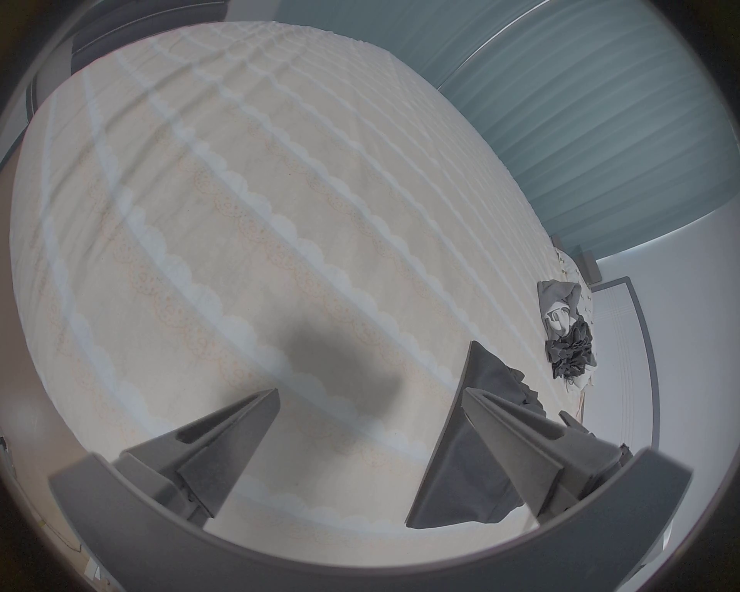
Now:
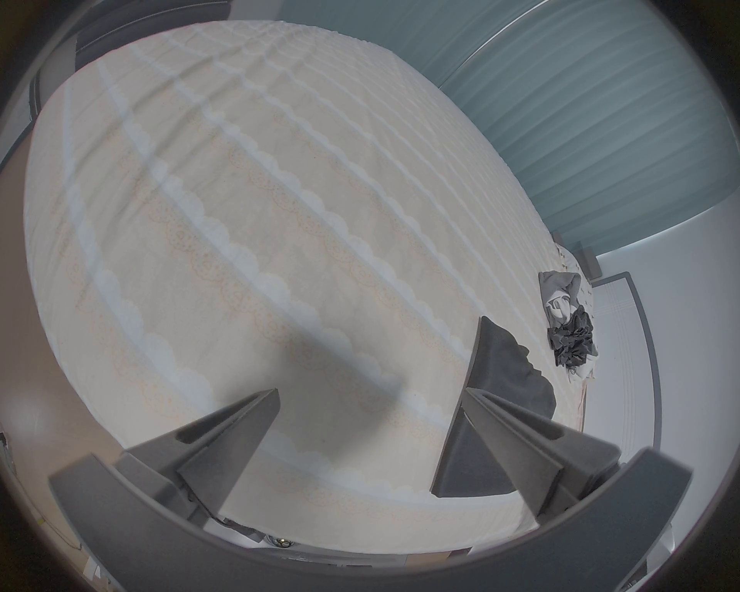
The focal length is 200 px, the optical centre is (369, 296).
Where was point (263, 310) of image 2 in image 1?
[228, 357]
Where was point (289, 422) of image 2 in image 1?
[261, 466]
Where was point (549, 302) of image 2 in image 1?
[548, 314]
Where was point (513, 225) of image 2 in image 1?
[512, 233]
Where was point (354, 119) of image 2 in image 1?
[339, 126]
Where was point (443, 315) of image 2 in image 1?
[430, 345]
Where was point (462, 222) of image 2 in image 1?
[456, 237]
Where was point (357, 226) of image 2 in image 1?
[335, 254]
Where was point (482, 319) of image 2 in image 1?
[473, 344]
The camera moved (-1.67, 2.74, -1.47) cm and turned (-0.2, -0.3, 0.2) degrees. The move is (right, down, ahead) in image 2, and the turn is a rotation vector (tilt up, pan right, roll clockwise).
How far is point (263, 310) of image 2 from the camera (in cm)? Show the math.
Same point in image 1: (228, 357)
Lens distortion: too large to triangulate
Depth by eye ≈ 11.6 cm
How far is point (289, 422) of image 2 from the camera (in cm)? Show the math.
Same point in image 1: (261, 466)
Lens distortion: too large to triangulate
Depth by eye ≈ 10.5 cm
